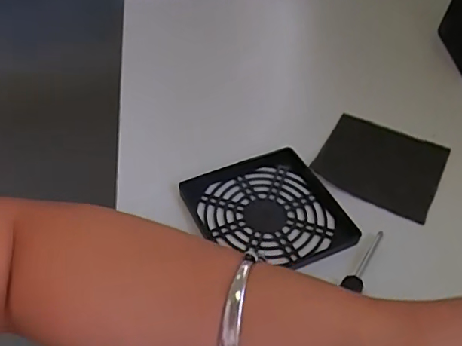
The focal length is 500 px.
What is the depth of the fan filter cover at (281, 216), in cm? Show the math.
Endpoints: (179, 184), (360, 236)
Real size ≈ 13.7 cm
Size in the image = √((360 - 179)² + (236 - 184)²) = 188 px
Distance = focal length × real size / size in the image = 500 × 13.7 / 188 = 36.4 cm
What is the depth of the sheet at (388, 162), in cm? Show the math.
Endpoints: (323, 144), (438, 187)
Real size ≈ 9.8 cm
Size in the image = √((438 - 323)² + (187 - 144)²) = 123 px
Distance = focal length × real size / size in the image = 500 × 9.8 / 123 = 39.8 cm
